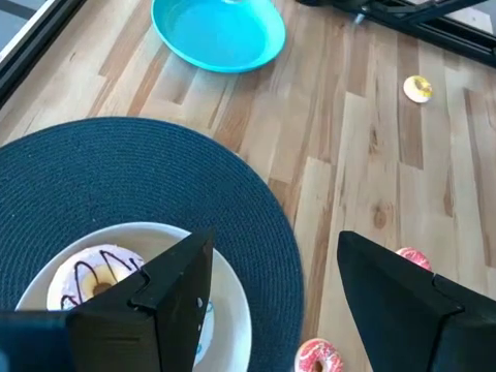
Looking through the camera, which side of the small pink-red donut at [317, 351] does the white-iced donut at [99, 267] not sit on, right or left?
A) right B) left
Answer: A)
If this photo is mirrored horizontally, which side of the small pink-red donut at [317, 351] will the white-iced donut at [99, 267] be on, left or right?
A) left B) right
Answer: B)
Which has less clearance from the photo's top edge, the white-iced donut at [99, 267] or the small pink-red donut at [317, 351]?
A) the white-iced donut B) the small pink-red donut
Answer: A)
